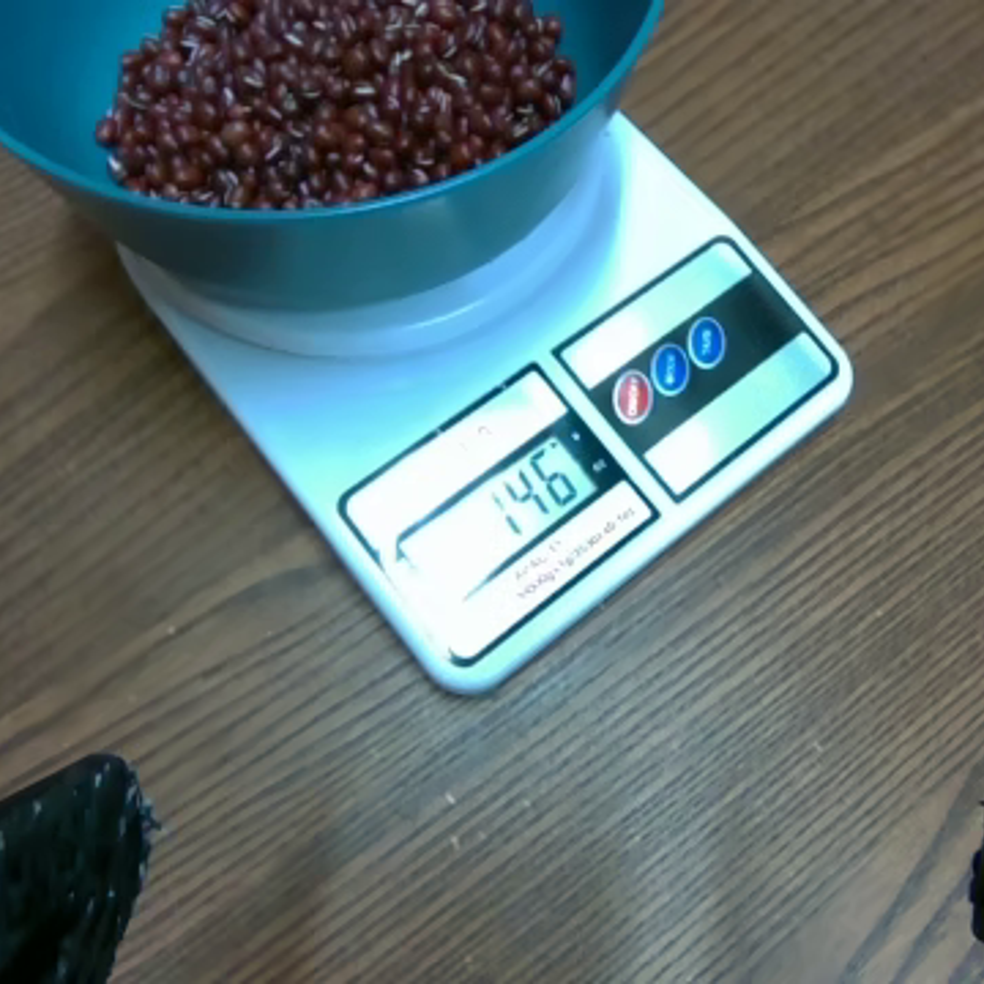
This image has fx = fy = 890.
Guess how far the bowl at (20, 56) is from the lens. Roughly is fine.
about 0.21 m
vertical offset of the bowl at (20, 56) from the tool axis in the tool frame? Roughly is fine.
0.07 m up
How far past the fingertips, in the pointing direction, is the scale at (512, 422)? Roughly is fine.
about 0.16 m
Are you pointing at the scale at (512, 422) closely enough that the miss is under 0.05 m?
yes
How far should the hand move laterally to line up with the bowl at (20, 56)? Roughly is fine.
0.13 m to the left
